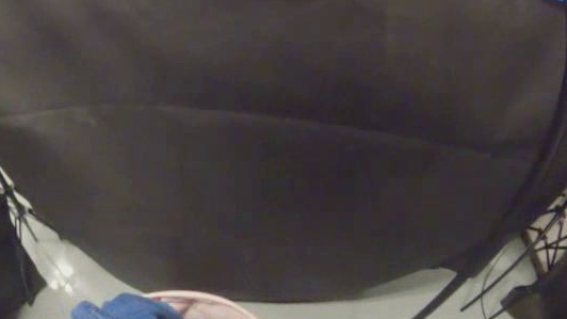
1. Quick one: depth of the spot at pixel [353, 59]?
45.3 centimeters.
2. does the spot at pixel [211, 248] exceed 30 centimeters in distance from the camera
(yes/no)
Yes.
3. Is the spot at pixel [395, 196] farther from the camera than the spot at pixel [391, 43], or is it the other way around?
The spot at pixel [395, 196].
4. Give the depth of the spot at pixel [60, 100] relative to the camera.
45.6 centimeters.
5. Report the depth value at the spot at pixel [69, 104].
46.2 centimeters.
6. Now find how far the spot at pixel [111, 281] is from the spot at pixel [395, 196].
67.3 centimeters.
7. Estimate how far from the lens the spot at pixel [111, 281] is.
69.2 centimeters.
